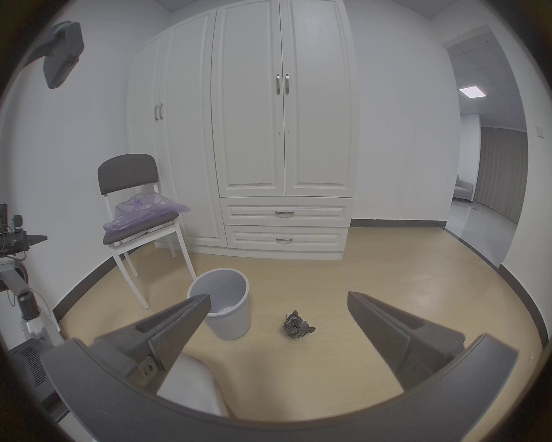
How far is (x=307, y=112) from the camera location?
63.9 centimetres

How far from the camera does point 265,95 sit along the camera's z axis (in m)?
0.62

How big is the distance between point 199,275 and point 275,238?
555 mm

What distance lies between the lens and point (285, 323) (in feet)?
1.49

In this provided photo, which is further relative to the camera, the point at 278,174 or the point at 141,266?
the point at 141,266

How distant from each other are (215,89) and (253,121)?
11.95 inches

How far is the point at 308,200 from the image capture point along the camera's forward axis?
2.687 feet

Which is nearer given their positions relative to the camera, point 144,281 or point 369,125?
point 144,281

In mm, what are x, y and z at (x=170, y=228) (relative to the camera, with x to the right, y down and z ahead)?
(-533, 33, 660)

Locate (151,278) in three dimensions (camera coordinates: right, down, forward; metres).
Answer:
(-0.857, 0.387, 0.794)

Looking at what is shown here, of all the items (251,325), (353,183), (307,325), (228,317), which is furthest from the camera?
(353,183)

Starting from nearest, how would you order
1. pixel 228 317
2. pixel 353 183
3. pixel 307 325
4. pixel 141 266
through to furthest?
1. pixel 228 317
2. pixel 307 325
3. pixel 353 183
4. pixel 141 266

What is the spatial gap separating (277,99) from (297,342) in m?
1.11

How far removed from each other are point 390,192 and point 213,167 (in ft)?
5.16

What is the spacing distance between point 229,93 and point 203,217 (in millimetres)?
768

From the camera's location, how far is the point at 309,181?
30.80 inches

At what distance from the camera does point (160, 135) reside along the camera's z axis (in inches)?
28.92

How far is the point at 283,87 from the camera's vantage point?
0.59 m

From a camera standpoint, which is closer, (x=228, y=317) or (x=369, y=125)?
(x=228, y=317)

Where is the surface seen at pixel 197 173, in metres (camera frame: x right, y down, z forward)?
(-0.480, -0.293, 0.825)

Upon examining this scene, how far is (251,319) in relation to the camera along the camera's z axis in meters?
0.60

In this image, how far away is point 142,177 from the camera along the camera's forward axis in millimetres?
723

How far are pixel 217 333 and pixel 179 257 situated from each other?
78.8 cm
